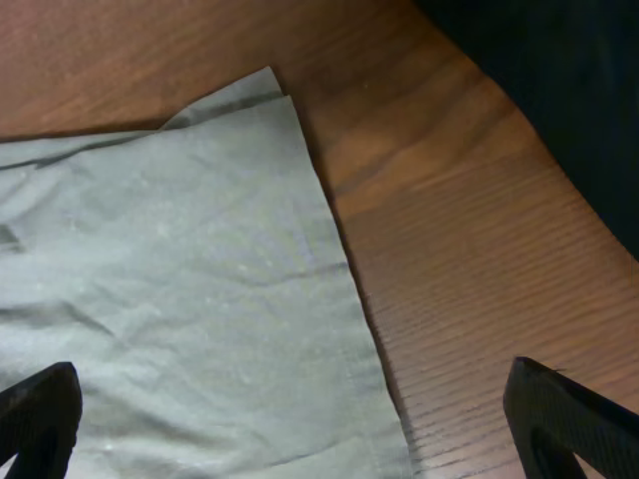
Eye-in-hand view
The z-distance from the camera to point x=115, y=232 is 9.3 inches.
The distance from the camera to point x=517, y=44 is 8.4 inches.
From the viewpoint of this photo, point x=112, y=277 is 9.4 inches away.
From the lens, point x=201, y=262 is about 9.2 inches away.
